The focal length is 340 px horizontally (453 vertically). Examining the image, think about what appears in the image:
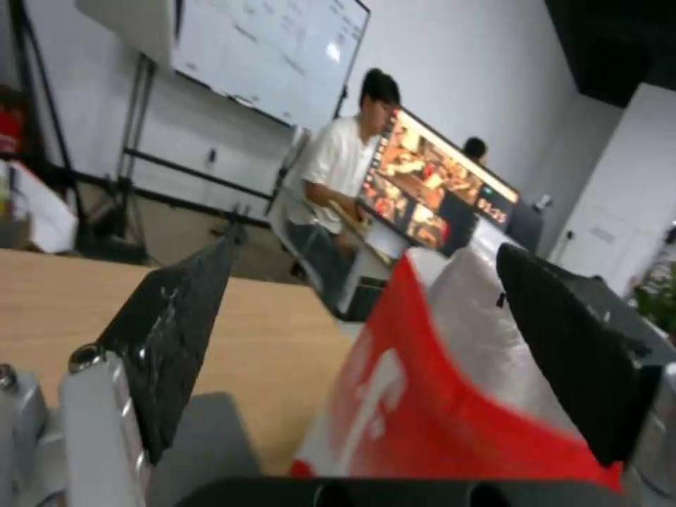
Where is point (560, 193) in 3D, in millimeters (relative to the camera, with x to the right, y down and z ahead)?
(3469, -728, 5274)

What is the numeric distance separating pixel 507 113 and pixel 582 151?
155.7 centimetres

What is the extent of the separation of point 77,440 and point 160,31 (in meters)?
1.543

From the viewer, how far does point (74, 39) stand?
211.1 centimetres

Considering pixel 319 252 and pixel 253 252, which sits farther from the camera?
pixel 253 252

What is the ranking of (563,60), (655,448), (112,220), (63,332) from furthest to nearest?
(563,60) > (112,220) > (63,332) > (655,448)

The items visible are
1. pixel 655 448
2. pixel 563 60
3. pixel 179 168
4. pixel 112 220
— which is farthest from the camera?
pixel 563 60

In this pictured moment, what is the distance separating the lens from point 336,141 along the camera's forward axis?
2017mm

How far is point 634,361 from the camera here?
0.076m

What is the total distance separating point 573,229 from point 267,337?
555.7 centimetres

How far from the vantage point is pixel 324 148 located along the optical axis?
1997 millimetres

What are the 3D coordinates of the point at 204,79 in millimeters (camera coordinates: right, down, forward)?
(-964, -958, 2475)

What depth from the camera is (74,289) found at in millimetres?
508

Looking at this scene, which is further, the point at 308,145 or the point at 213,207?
the point at 213,207

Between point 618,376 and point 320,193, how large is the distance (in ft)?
6.155

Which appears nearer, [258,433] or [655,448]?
[655,448]

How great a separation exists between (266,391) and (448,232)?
3.694ft

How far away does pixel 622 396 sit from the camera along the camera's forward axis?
0.078 meters

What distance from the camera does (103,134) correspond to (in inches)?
93.70

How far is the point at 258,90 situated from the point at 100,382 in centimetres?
295.8

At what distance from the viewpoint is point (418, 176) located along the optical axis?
57.73 inches

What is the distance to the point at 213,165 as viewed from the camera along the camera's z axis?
292.7 cm

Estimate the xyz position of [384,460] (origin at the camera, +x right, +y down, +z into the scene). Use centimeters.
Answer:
(3.4, 11.2, 24.9)
